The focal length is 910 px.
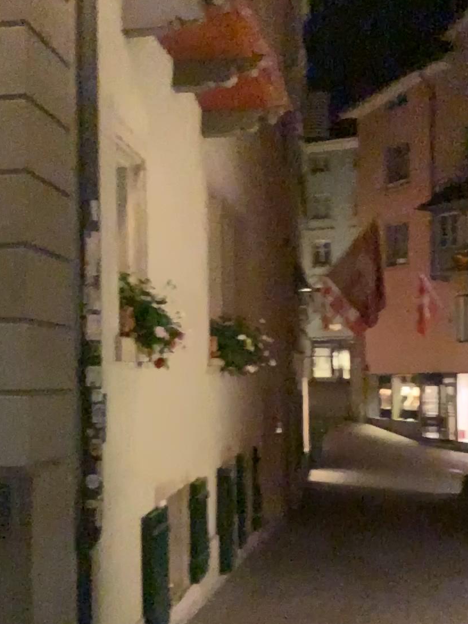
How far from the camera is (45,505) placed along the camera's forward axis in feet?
13.2

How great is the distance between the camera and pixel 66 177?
433 cm

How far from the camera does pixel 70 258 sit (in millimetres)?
4317

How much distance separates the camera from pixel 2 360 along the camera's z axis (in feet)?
13.1
